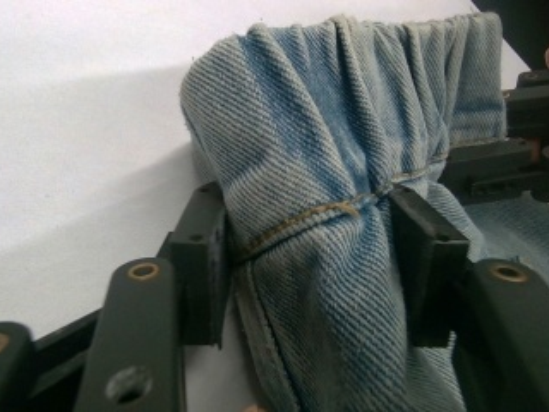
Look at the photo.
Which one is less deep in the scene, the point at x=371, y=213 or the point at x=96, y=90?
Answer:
point at x=371, y=213
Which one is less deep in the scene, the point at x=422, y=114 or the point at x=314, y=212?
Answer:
point at x=314, y=212
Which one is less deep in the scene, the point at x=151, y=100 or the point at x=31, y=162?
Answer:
point at x=31, y=162
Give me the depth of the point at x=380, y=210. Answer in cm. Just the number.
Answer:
8.7
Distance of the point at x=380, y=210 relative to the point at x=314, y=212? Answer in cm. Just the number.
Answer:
1.8
